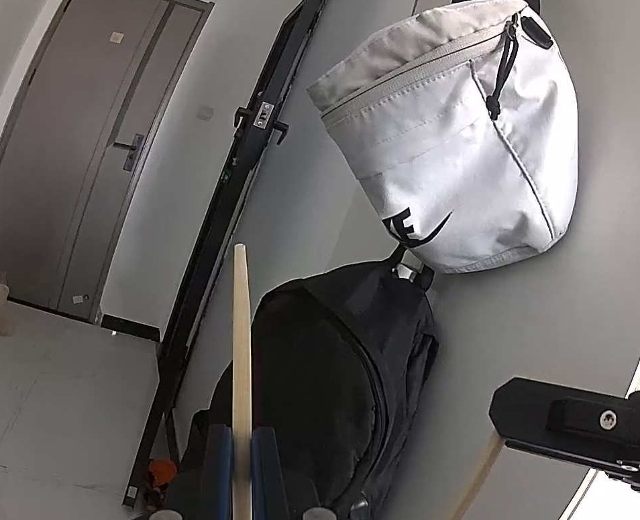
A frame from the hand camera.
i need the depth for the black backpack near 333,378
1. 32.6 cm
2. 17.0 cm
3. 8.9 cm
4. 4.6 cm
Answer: 1. 32.6 cm
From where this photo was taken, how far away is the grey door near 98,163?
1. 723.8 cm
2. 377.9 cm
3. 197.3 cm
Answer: 3. 197.3 cm
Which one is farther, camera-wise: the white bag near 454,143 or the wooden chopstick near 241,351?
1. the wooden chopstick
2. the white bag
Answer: 2. the white bag
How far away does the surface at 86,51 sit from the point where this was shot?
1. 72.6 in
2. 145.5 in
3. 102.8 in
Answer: 1. 72.6 in
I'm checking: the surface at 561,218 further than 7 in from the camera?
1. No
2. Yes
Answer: 2. Yes
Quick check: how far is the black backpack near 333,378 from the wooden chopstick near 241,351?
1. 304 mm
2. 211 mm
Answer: 2. 211 mm
